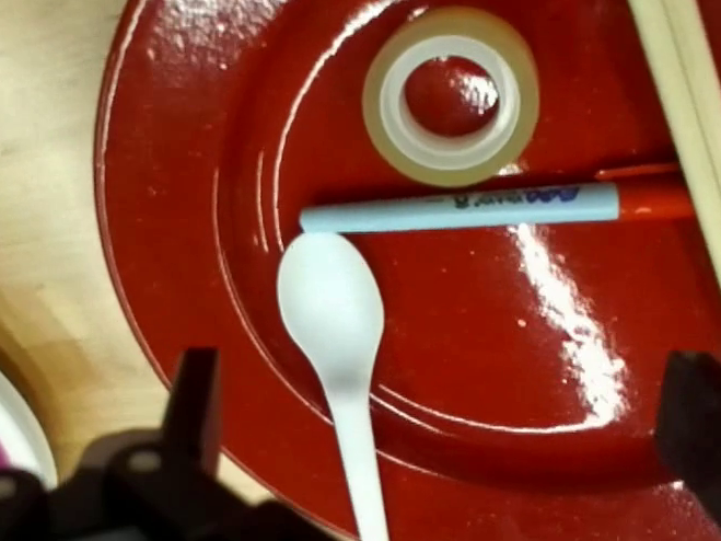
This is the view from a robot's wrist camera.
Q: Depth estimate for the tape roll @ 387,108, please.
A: Somewhere near 0.224 m.
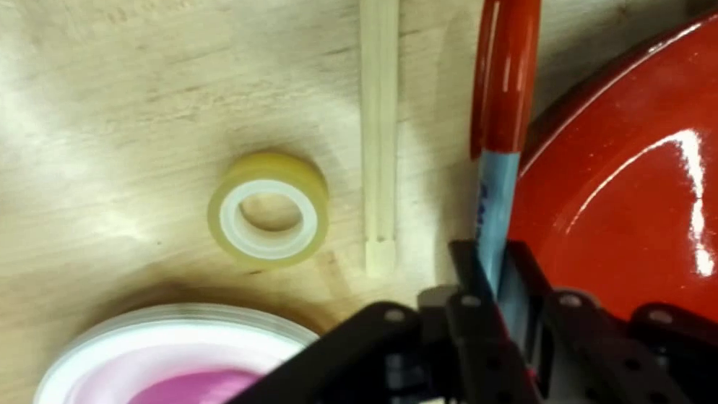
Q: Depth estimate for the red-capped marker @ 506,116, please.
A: Somewhere near 0.137 m.
